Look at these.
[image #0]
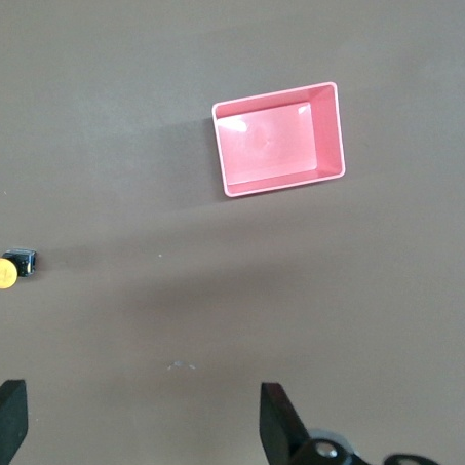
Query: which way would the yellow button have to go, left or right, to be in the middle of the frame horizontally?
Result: right
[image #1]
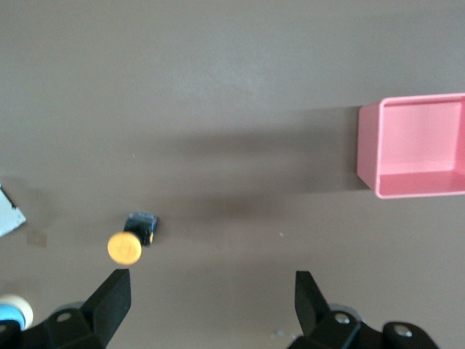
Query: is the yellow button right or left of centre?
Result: left
